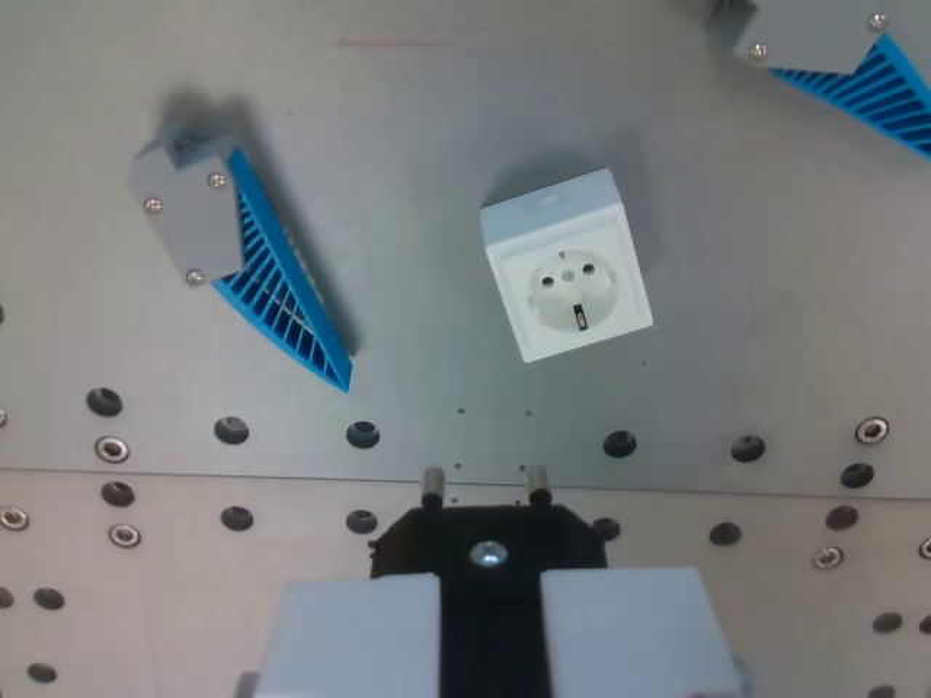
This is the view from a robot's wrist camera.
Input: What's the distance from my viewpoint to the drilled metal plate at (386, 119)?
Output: approx. 39.1 centimeters
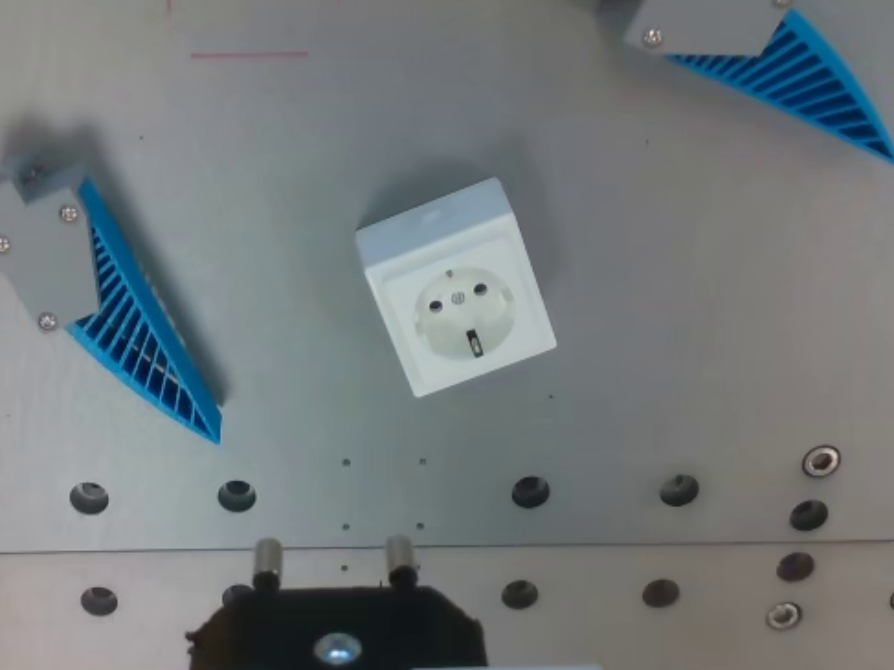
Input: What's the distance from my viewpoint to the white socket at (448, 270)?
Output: approx. 42.7 centimeters
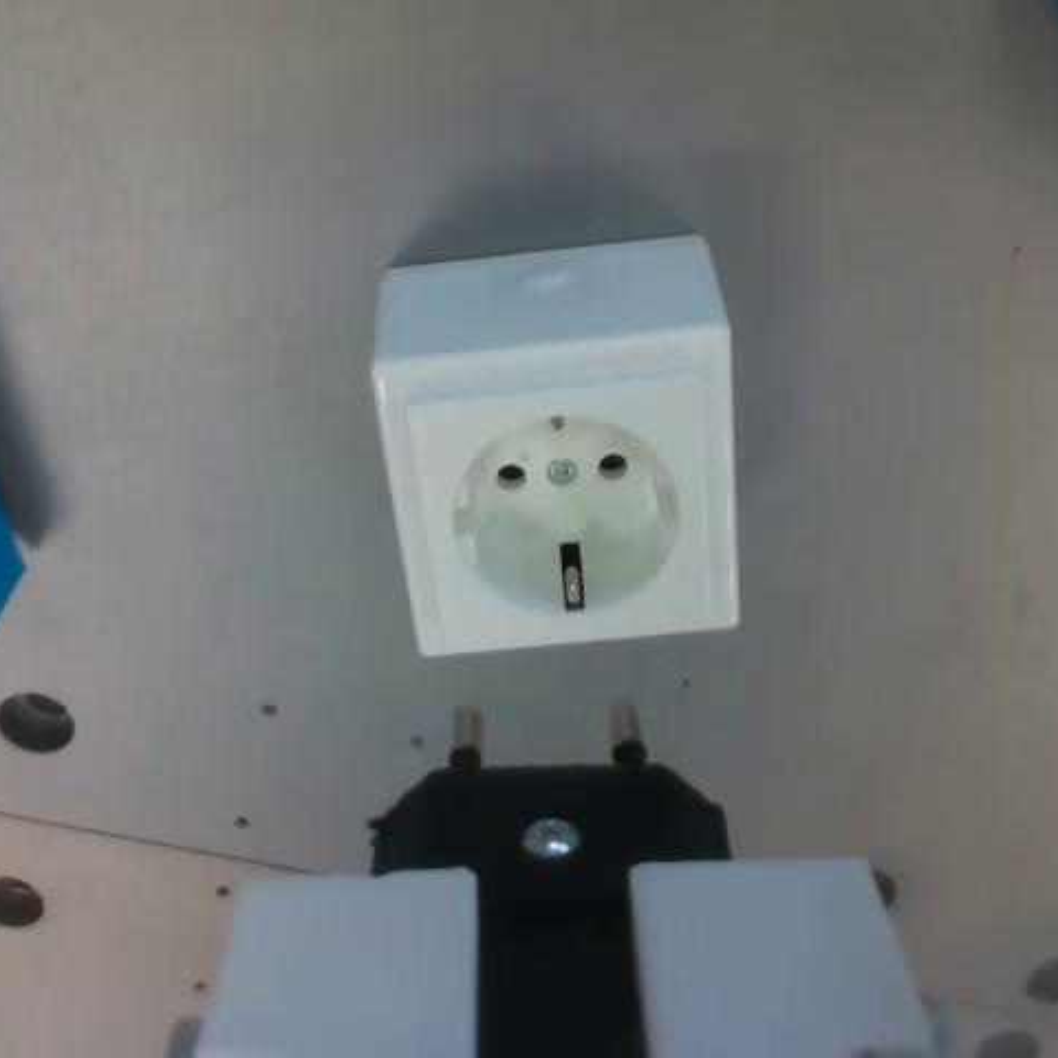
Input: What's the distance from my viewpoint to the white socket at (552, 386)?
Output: approx. 22.1 centimeters
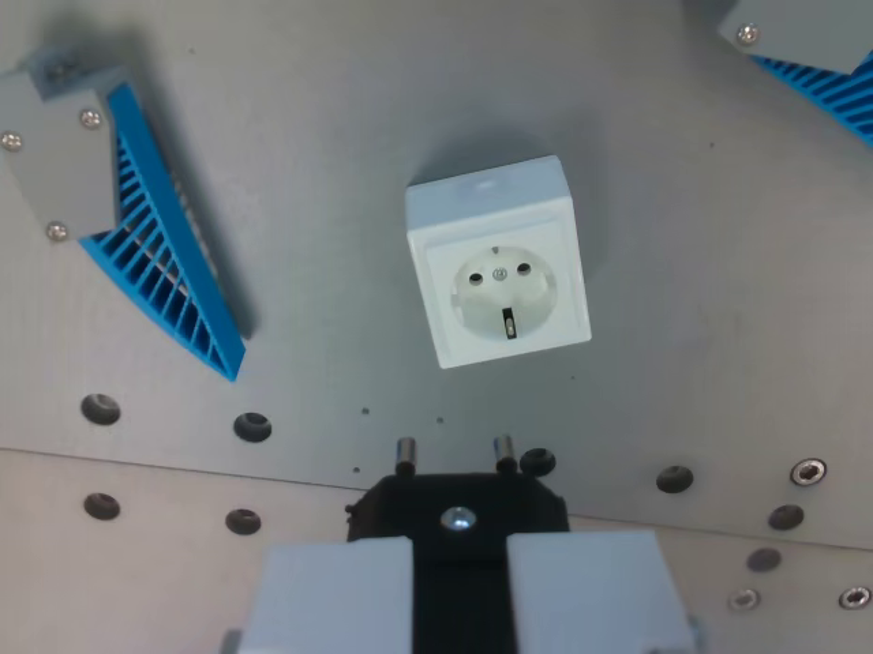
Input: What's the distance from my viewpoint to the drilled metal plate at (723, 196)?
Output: approx. 34.3 centimeters
